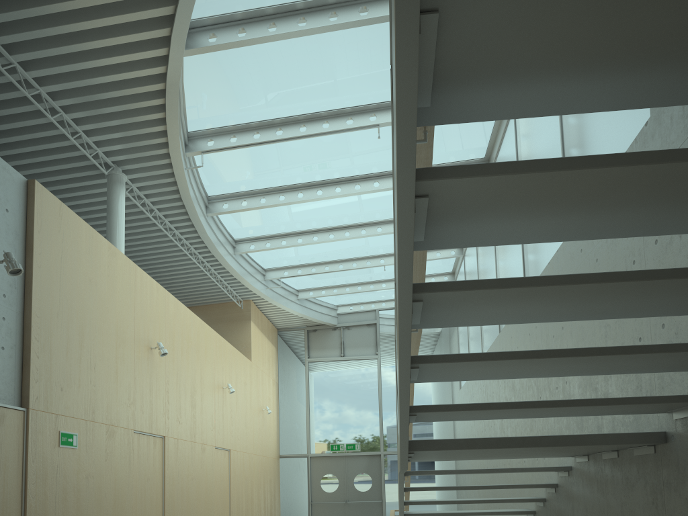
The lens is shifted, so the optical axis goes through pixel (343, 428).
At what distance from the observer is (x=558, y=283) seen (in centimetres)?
201

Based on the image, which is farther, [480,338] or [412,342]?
[480,338]

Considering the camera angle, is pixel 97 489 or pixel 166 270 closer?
pixel 97 489

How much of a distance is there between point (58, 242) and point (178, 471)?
3.68 meters

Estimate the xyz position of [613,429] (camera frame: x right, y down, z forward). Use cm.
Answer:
(196, 1, 416)

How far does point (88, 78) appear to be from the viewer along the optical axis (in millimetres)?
5483

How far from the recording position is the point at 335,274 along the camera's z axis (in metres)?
13.2

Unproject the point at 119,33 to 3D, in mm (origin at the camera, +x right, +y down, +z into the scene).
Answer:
(-1967, -3466, 5010)

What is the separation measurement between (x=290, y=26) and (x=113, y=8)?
5.42 ft

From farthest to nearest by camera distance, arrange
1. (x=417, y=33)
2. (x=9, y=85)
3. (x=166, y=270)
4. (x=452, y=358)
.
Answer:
(x=166, y=270), (x=9, y=85), (x=452, y=358), (x=417, y=33)

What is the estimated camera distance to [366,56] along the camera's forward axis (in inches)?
246

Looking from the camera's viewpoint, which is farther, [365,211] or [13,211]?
[365,211]

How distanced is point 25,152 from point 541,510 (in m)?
7.20

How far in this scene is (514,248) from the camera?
733 centimetres

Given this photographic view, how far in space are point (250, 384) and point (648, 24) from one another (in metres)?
11.6

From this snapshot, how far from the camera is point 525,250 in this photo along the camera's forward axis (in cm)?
673

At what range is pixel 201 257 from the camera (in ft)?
33.3

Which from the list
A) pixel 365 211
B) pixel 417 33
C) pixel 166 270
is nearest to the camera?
pixel 417 33

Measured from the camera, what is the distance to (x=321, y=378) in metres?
15.6

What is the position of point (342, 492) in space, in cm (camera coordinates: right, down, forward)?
(-3, 172, 1533)

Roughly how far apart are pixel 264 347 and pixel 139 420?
7374 mm

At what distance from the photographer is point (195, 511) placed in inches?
348

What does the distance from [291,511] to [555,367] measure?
13.1m
